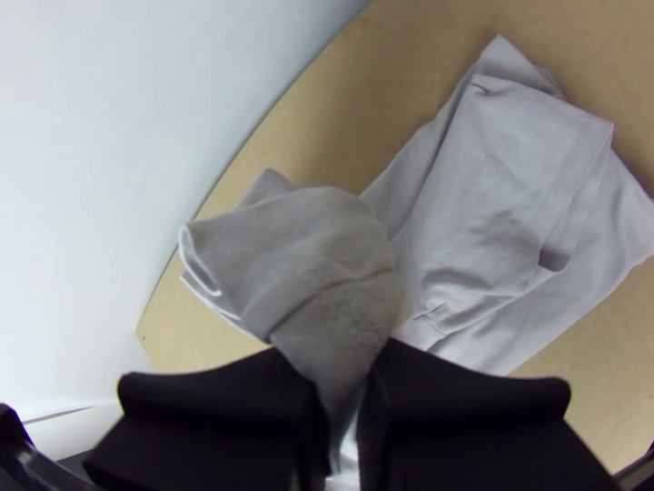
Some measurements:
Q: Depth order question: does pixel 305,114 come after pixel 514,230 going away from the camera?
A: Yep.
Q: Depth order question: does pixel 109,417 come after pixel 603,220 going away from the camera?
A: Yep.
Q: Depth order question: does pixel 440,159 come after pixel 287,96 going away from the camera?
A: Nope.
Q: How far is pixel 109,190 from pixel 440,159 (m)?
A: Roughly 0.329m.
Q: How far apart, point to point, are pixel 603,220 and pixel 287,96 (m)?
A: Roughly 0.334m.
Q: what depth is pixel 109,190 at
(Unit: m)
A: Roughly 0.279m.
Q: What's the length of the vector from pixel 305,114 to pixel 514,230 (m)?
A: Roughly 0.233m.
